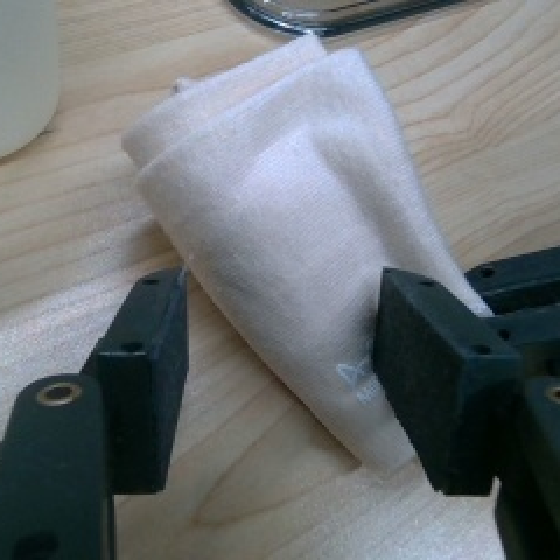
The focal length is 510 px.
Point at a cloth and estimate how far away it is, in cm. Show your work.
Pixel: (278, 185)
Edge pixels: (225, 314), (421, 192)
Size in pixels = √((421 - 225)² + (314 - 192)²) = 231 px
Physical size ≈ 4.6 cm
Depth = focal length × physical size / size in pixels = 510 × 4.6 / 231 = 10.2 cm
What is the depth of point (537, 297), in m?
0.119
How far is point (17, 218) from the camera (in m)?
0.125
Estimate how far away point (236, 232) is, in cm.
10.4
